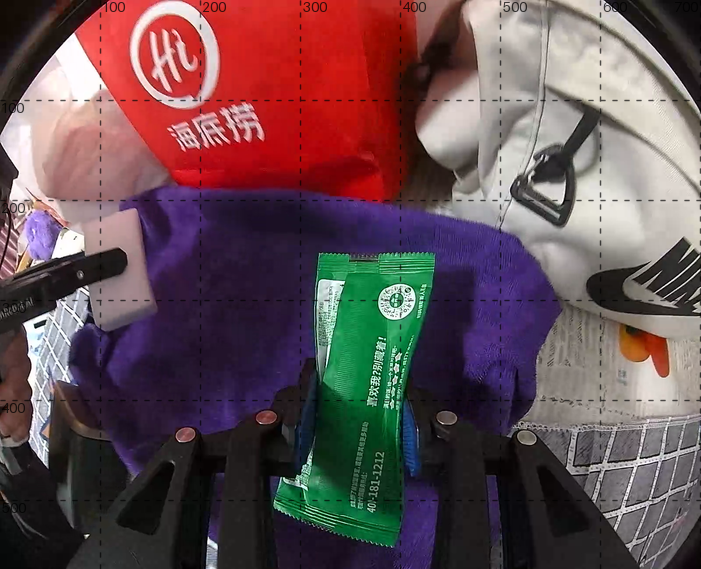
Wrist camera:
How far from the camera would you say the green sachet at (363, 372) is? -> 97 millimetres.
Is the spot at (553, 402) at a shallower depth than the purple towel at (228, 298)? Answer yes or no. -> Yes.
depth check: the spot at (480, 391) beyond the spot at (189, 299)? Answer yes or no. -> No.
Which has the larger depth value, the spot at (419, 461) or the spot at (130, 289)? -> The spot at (130, 289).
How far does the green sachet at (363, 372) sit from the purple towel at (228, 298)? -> 125 millimetres.
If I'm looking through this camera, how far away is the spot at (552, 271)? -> 121 millimetres.
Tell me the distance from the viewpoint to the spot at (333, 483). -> 80 millimetres.
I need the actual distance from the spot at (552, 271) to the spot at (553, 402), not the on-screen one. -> 78 millimetres.
